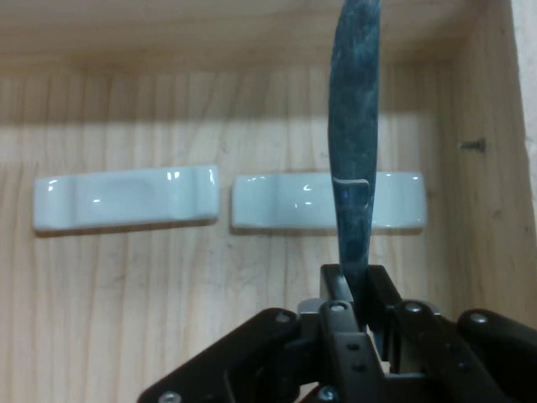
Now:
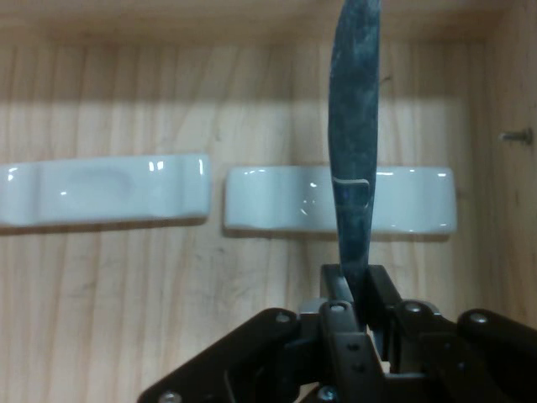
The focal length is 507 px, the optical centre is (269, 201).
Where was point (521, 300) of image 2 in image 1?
[480, 281]
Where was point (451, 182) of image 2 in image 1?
[422, 184]
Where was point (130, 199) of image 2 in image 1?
[152, 205]
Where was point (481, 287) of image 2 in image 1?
[450, 272]
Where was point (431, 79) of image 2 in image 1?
[405, 97]
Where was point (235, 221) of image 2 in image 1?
[241, 221]
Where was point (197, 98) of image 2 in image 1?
[206, 118]
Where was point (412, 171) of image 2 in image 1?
[388, 175]
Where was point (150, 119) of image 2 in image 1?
[167, 136]
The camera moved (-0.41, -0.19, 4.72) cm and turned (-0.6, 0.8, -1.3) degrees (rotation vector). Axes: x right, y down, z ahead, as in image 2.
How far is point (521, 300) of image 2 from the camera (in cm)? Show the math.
Same point in image 1: (480, 281)
Lens distortion: small
With the camera's turn undone = (480, 281) rotated by (0.6, -0.8, 1.3) degrees = (470, 280)
Shift in x = 470 - 521 = -51 px
Pixels from centre = 470 - 269 = 201 px
Depth = (focal length * move right - pixels from centre * move ahead) / shift = (507 * (-0.41) - 201 * 4.72) / (-51) = (-207.87 - 948.72) / (-51) = -1156.59 / (-51) = 22.7 cm
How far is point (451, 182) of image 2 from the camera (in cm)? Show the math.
Same point in image 1: (422, 184)
Lens distortion: small
With the camera's turn undone = (422, 184) rotated by (0.6, -0.8, 1.3) degrees = (415, 182)
Shift in x = 415 - 451 = -36 px
Pixels from centre = 415 - 269 = 146 px
Depth = (focal length * move right - pixels from centre * move ahead) / shift = (507 * (-0.41) - 146 * 4.72) / (-36) = (-207.87 - 689.12) / (-36) = -896.99 / (-36) = 24.9 cm
